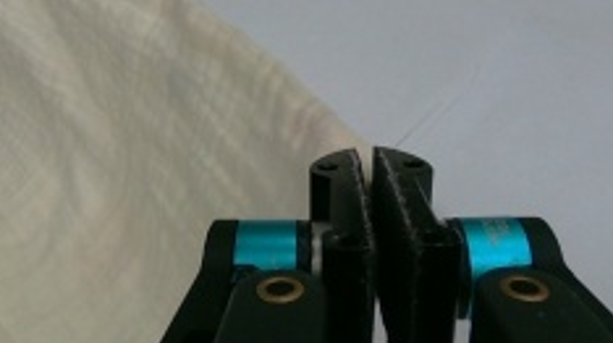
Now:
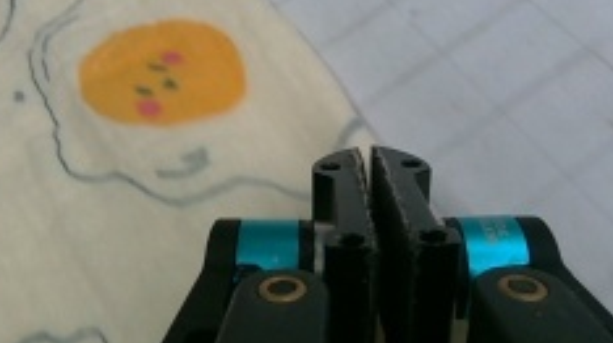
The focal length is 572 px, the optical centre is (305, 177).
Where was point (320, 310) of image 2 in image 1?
on the gripper
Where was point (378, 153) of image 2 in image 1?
on the gripper
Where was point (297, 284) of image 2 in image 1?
on the gripper
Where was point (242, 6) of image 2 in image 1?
[14, 300]
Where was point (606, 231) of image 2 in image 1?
out of view
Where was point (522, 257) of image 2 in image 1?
on the gripper
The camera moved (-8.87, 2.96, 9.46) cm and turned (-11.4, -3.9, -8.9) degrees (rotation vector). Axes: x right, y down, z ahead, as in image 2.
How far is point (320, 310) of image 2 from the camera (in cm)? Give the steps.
In image 1: it moves with the camera, so can't triangulate
Estimated depth ≈ 6.5 cm
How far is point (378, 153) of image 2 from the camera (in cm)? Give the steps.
In image 1: it moves with the camera, so can't triangulate
Estimated depth ≈ 9.7 cm
